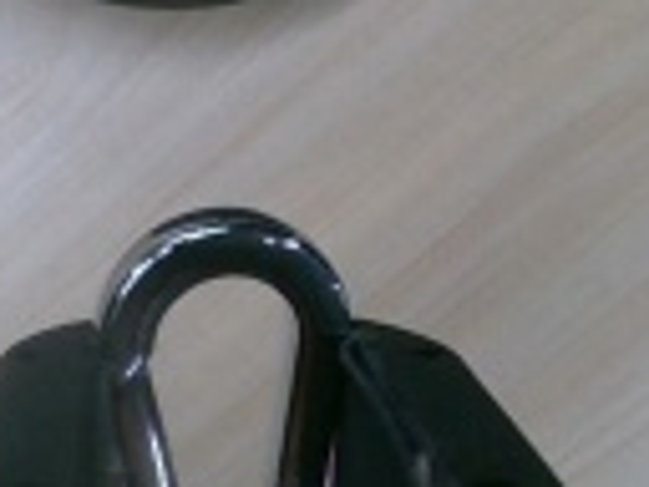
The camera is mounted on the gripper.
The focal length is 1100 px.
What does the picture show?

A shiny dark metal loop sits between two black gripper fingers above a pale wood-grain surface, with part of a dark object at the top edge.

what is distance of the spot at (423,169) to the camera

261mm

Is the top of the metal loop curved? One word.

Yes

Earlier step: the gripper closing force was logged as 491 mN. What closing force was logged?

491 mN

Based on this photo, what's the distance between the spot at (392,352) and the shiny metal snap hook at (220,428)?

155mm

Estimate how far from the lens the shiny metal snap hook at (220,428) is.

252mm

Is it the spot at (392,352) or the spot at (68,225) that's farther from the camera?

The spot at (68,225)

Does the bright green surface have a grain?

The surface is pale beige, not green.

